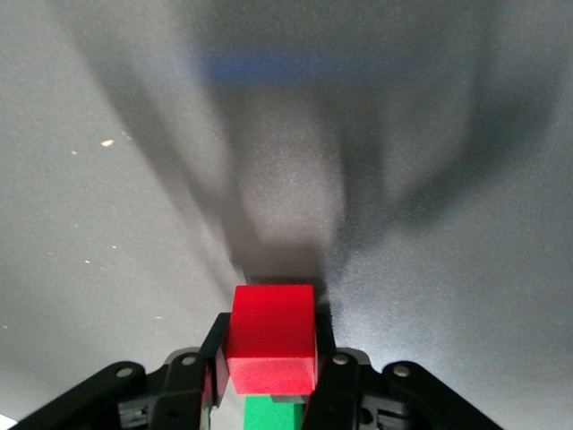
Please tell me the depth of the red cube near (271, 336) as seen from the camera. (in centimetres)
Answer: It's about 13.5 cm away.
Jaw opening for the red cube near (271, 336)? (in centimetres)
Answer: 3.5 cm, roughly.
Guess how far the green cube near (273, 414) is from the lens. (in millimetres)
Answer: The depth is 179 mm.
